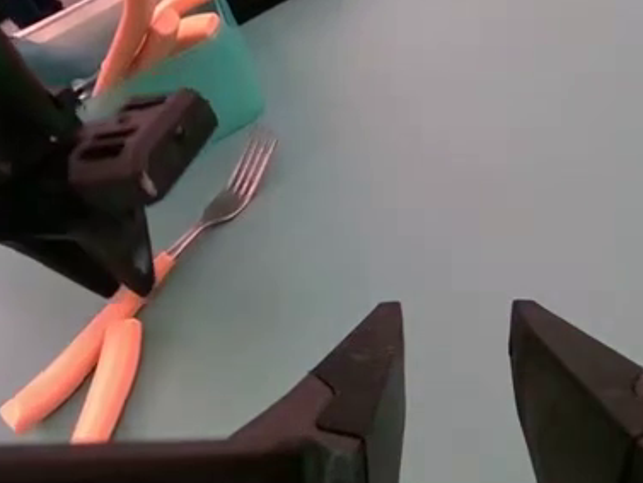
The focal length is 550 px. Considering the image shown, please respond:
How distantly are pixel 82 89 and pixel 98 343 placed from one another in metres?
0.21

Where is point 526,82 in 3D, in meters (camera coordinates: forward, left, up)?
(0.295, -0.113, 0.088)

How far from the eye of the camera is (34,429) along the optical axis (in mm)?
297

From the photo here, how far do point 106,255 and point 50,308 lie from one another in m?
0.10

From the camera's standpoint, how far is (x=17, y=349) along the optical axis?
0.34 m

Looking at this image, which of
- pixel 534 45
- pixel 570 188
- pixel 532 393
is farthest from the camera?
pixel 534 45

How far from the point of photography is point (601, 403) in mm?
63

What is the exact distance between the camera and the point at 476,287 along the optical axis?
0.24m

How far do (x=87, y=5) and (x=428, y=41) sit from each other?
0.27m

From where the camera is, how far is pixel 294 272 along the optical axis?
0.942 feet

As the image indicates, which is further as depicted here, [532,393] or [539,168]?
[539,168]

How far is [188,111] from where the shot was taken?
216mm

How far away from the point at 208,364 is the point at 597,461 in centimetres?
23.2

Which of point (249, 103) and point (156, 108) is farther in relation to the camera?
point (249, 103)

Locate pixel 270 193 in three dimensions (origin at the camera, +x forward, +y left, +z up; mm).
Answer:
(328, 28, 28)

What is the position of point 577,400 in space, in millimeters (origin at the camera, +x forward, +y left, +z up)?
(69, -34, -21)

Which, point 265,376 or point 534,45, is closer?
point 265,376

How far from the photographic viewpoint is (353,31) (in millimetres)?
384

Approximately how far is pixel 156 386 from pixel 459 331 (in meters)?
0.15

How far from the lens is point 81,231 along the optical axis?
0.25m

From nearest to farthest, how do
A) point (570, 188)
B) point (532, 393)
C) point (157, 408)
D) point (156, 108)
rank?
point (532, 393) < point (156, 108) < point (570, 188) < point (157, 408)

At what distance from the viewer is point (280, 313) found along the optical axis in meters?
0.28

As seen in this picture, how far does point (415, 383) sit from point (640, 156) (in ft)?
0.48
